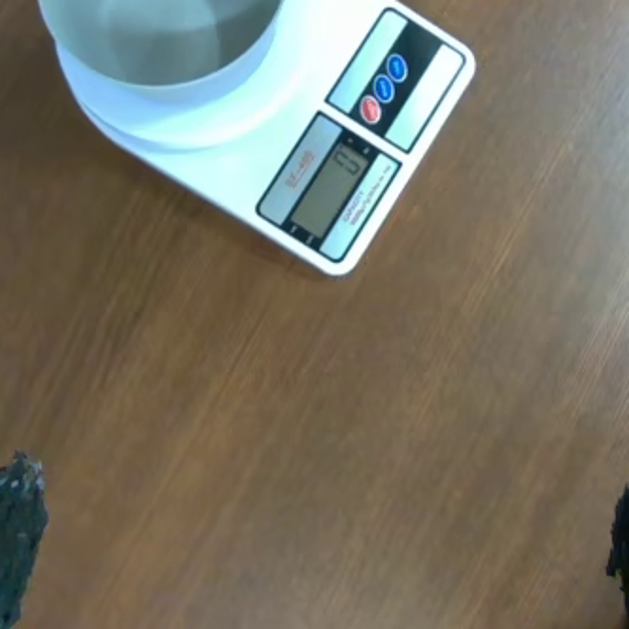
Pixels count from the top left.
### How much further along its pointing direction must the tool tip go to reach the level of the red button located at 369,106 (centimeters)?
28.4

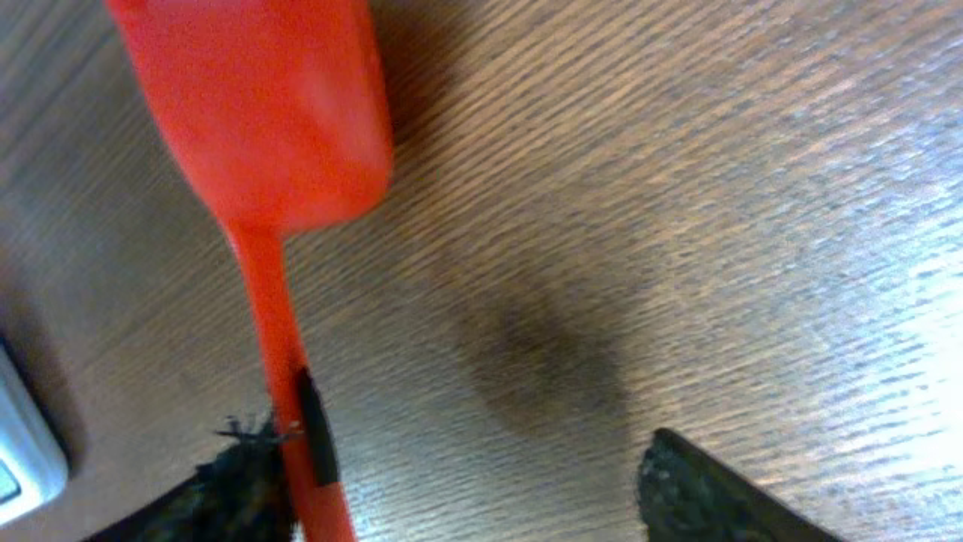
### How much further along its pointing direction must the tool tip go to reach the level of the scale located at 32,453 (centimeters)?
5.9

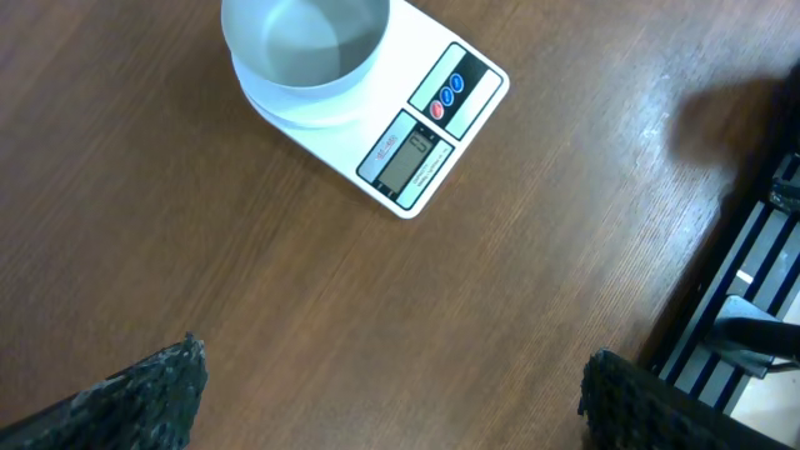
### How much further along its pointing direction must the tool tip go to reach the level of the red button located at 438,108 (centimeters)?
28.0

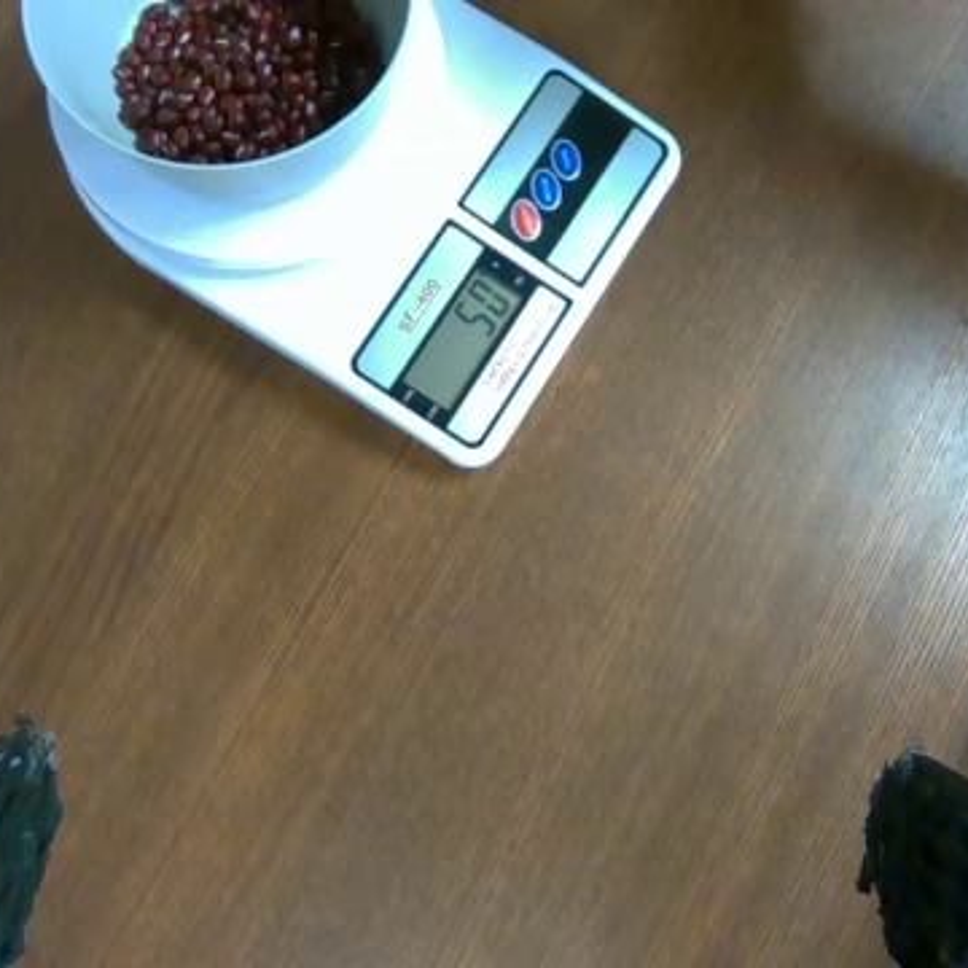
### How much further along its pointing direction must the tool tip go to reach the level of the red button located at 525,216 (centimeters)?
26.8

